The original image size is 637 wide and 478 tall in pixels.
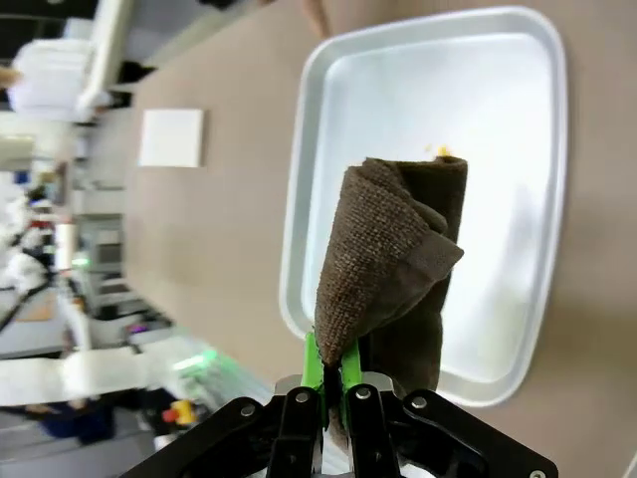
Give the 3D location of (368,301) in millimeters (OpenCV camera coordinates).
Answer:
(16, 17, 116)

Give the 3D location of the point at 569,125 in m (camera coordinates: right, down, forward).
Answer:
(0.210, -0.101, 0.241)

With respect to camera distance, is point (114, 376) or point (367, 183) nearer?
point (367, 183)

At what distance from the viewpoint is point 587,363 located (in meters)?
0.24

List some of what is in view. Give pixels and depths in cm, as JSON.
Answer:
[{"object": "tray", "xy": [417, 91], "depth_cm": 33.7}, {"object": "folded cloth", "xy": [392, 270], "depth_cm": 11.4}]

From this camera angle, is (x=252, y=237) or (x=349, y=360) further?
(x=252, y=237)

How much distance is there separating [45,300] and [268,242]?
117.54 inches

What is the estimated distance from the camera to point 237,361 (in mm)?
585

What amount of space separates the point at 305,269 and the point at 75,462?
12.963 feet

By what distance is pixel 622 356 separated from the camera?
0.21m

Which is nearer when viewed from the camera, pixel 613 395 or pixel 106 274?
pixel 613 395

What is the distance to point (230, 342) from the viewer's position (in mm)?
595

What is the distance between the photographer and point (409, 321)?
14.1 centimetres

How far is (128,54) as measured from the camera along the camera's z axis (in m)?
3.19

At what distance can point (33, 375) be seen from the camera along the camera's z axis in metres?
0.61

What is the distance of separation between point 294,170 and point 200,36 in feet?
7.55

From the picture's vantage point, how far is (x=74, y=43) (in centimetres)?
160.9

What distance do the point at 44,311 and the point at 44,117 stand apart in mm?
1669
